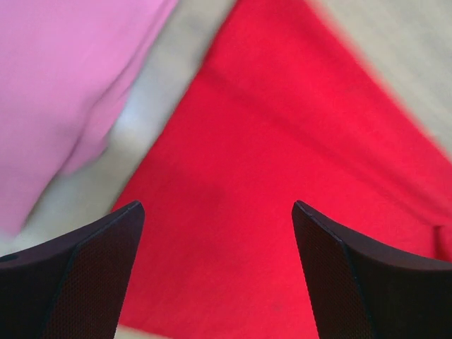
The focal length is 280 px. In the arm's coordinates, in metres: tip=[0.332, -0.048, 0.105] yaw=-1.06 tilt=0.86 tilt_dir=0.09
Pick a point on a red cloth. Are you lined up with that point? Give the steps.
Red cloth: pixel (281, 121)
Where the gripper would land if lowered vertically: (173, 185)
Gap right in the image: about 0.104 m
Gap up in the image: about 0.055 m
Image right, in the arm's axes = (cos(yaw), sin(yaw)) = (cos(-1.06), sin(-1.06)) = (0.489, -0.872)
Image up, in the arm's axes = (-sin(yaw), cos(yaw)) = (0.872, 0.489)
Move = gap right * image right + gap up * image up = 0.104 * (0.489, -0.872) + 0.055 * (0.872, 0.489) = (0.099, -0.064) m
Goal = tip + move = (0.332, -0.048) + (0.099, -0.064) = (0.431, -0.112) m
Distance to move = sqrt(0.099^2 + (-0.064)^2) = 0.118 m
Lined up (within 0.02 m)? 0.118 >= 0.02, so no
